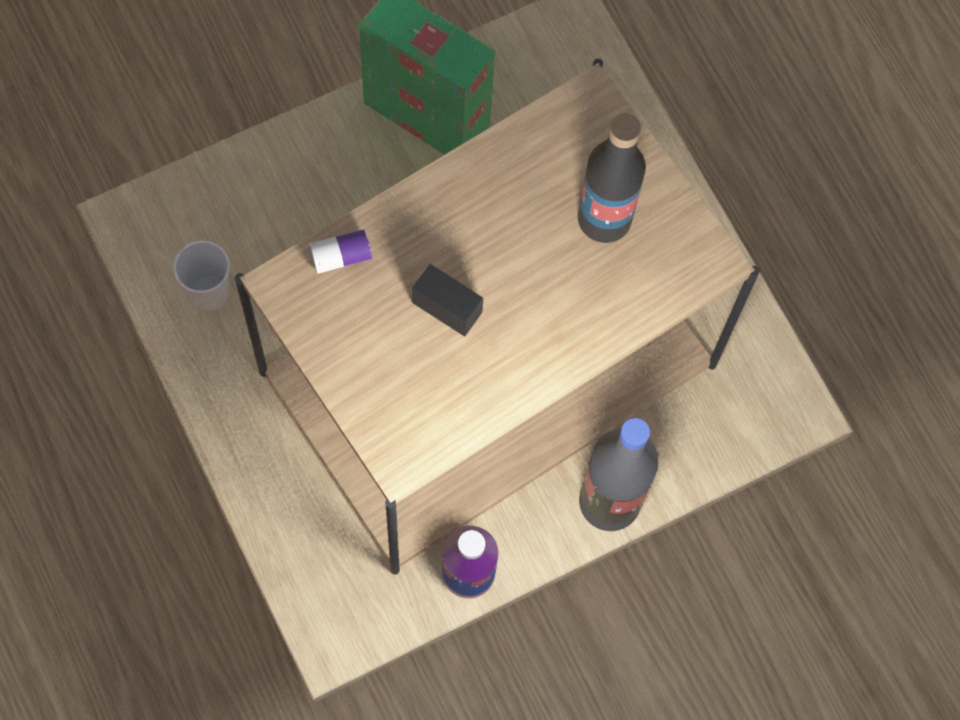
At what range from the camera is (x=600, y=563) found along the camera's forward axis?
2990mm

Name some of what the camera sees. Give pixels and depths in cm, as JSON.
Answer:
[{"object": "bottle", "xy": [469, 561], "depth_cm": 221.0}]

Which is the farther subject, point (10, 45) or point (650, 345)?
point (10, 45)

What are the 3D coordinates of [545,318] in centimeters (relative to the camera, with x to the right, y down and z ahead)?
(7.0, -4.5, 209.2)

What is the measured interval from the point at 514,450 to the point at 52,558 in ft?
3.068

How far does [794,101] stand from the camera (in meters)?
3.245

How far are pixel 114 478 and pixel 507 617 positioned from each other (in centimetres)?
64.3

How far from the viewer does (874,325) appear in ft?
10.251

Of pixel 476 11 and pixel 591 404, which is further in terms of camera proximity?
pixel 476 11

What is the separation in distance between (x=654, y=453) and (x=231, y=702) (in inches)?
39.52

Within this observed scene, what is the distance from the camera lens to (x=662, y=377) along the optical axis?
2406 millimetres

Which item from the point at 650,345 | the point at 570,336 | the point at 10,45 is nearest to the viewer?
the point at 570,336

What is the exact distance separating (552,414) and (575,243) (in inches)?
12.98

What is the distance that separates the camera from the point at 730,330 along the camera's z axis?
7.506ft

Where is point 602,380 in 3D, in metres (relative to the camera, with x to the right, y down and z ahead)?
(0.151, 0.025, 2.403)

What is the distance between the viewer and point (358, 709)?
2911 mm

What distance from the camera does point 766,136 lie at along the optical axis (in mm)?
3224

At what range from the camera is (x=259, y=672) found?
2924 mm
